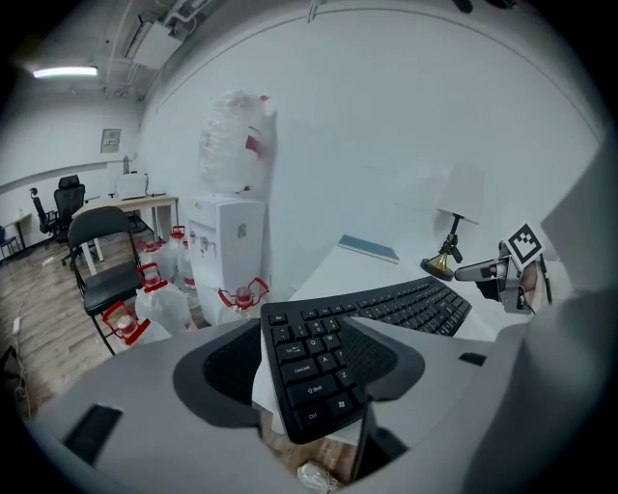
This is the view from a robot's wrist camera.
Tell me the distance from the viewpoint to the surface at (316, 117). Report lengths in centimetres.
52.2 centimetres
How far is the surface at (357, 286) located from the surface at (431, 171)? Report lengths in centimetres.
53.6 centimetres
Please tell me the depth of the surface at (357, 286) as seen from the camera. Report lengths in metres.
0.286 metres
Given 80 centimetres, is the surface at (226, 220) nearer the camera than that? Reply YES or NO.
YES
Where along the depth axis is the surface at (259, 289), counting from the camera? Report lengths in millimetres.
807 millimetres
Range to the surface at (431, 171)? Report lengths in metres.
0.420 metres
